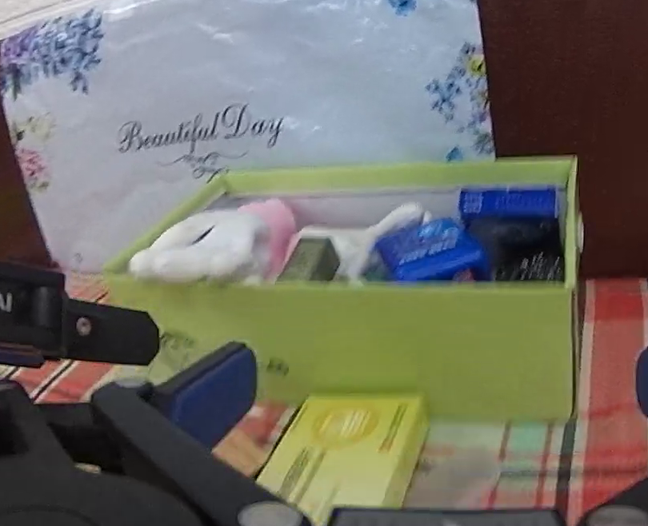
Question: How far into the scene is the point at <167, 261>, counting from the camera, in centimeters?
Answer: 32.0

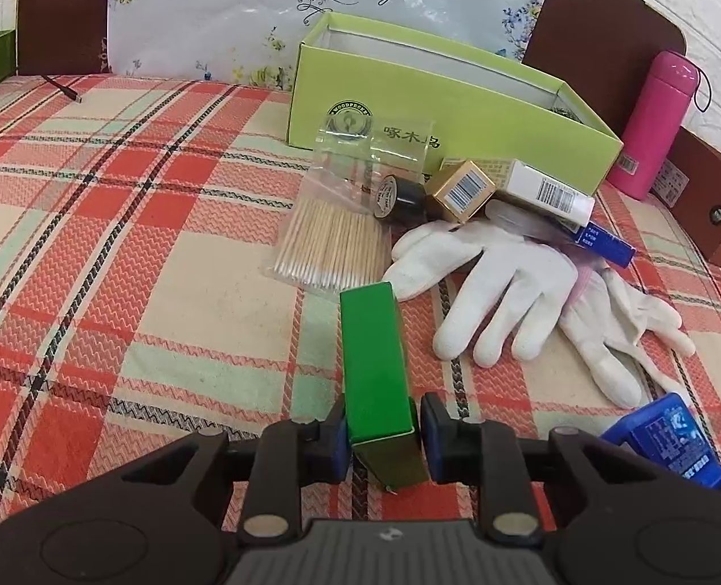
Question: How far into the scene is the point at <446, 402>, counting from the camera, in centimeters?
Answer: 19.9

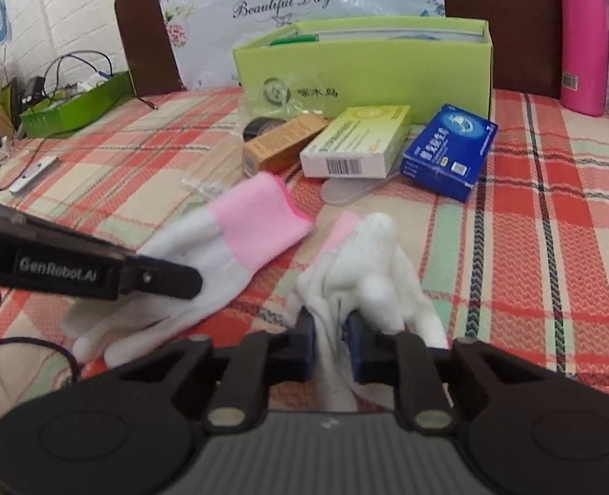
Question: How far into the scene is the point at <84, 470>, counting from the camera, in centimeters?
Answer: 3.8

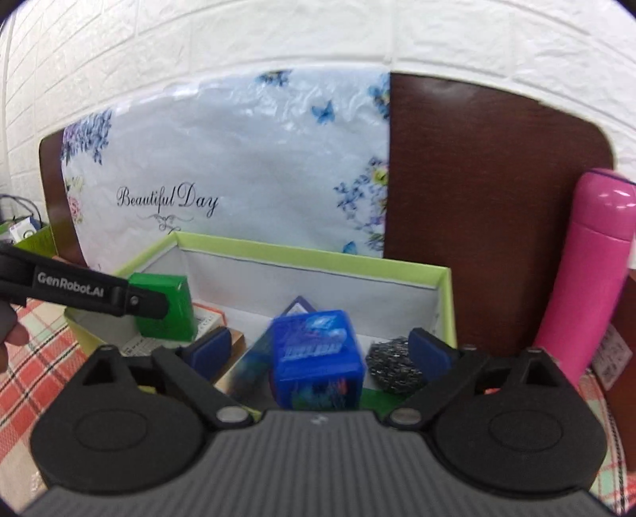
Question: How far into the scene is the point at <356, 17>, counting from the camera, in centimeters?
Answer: 18.6

